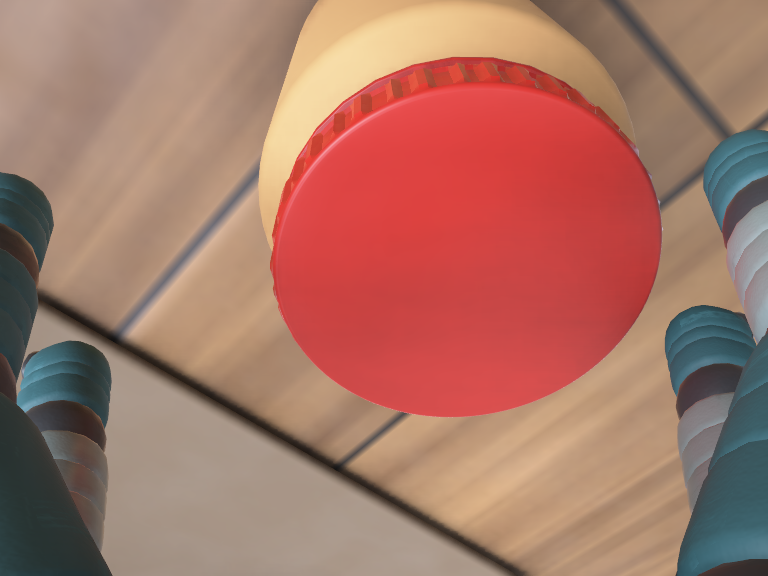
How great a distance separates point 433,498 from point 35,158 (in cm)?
25.5

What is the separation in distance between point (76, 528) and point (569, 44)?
121 mm

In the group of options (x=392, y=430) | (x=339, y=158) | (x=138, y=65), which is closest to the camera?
(x=339, y=158)

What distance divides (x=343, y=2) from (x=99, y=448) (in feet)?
0.39

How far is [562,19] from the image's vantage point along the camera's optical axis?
226mm

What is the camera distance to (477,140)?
0.11 metres

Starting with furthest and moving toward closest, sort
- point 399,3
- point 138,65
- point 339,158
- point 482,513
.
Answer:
point 482,513 > point 138,65 > point 399,3 > point 339,158

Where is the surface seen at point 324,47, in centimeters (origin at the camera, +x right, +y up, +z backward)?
(-1.2, 5.0, -13.7)

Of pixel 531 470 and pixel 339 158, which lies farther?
pixel 531 470

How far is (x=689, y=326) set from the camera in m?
0.13

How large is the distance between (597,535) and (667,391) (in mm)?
112

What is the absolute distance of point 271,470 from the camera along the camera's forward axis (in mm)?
330

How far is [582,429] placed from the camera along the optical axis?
0.34 meters

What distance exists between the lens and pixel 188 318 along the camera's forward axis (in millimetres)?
290

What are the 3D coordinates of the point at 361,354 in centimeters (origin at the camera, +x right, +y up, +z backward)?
(-0.5, -1.4, -13.6)

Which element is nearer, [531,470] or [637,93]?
[637,93]

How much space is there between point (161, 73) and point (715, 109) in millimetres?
203

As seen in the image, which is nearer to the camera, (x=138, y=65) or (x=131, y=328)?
(x=138, y=65)

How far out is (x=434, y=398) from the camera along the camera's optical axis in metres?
0.14

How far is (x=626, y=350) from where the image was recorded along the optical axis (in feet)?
1.01

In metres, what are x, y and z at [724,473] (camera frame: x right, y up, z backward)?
(0.029, -0.016, -0.056)

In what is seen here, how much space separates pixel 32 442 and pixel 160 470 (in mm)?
285

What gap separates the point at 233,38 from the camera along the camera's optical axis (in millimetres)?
226
